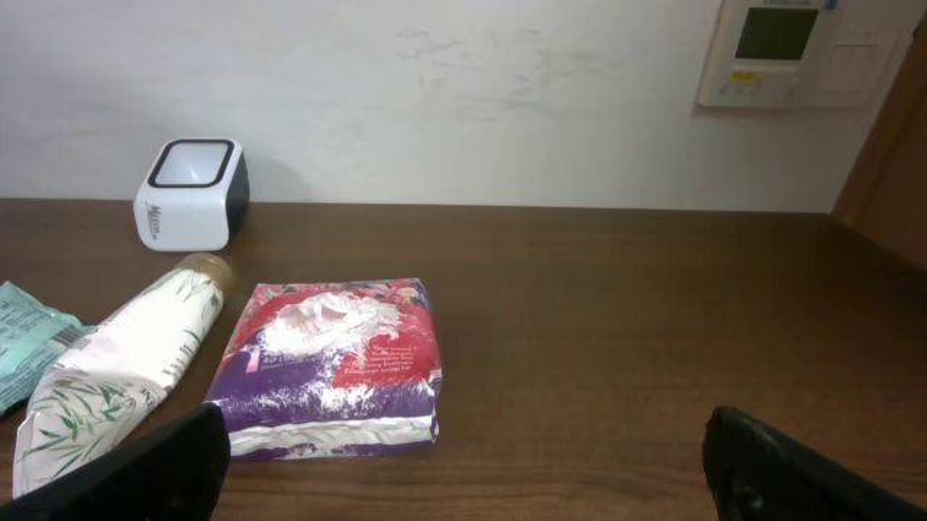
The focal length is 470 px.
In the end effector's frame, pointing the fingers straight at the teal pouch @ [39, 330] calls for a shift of 0.285 m to the left and 0.104 m down.
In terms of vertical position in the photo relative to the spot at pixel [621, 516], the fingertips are further up.
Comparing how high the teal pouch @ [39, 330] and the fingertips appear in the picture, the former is higher.
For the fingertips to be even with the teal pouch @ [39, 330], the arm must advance 0.192 m.
